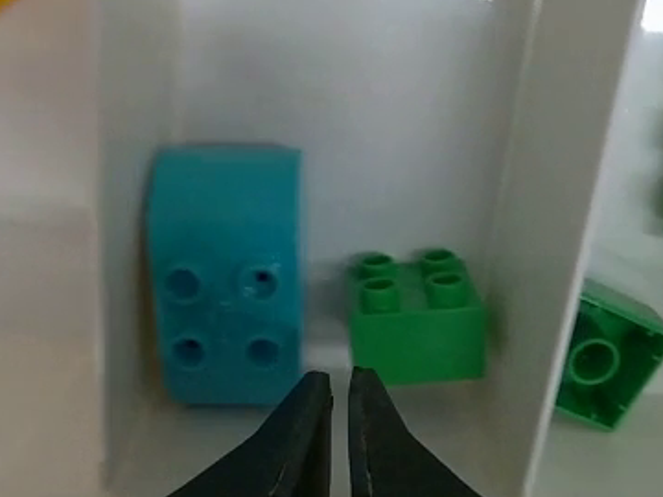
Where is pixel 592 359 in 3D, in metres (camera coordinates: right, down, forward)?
(0.068, 0.029, 0.186)

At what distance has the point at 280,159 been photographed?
6.25 inches

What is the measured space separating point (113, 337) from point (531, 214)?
0.09m

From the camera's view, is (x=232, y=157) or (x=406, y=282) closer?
(x=232, y=157)

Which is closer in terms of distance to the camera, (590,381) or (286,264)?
(286,264)

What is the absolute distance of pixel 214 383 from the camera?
6.35 inches

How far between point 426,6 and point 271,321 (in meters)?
0.09

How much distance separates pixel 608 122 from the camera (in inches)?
4.86

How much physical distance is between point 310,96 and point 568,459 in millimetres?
112

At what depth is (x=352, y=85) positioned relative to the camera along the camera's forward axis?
18.4cm

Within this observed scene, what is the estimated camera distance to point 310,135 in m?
0.19

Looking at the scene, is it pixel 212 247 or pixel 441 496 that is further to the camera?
pixel 212 247

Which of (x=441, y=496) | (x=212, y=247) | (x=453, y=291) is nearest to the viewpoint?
(x=441, y=496)

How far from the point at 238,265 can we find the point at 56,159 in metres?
0.07

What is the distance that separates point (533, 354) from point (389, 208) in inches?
2.34

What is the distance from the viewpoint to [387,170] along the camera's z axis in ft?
0.62

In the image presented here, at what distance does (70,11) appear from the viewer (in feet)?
0.59

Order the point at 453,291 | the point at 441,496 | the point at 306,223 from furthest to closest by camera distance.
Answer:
the point at 306,223 → the point at 453,291 → the point at 441,496

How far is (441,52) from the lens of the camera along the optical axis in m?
0.18

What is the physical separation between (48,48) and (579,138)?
5.05 inches

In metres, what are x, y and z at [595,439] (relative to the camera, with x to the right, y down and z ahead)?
(0.070, 0.050, 0.186)

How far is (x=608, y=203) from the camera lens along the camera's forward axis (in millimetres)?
190

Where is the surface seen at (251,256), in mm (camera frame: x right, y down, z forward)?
(-17, 2, 153)
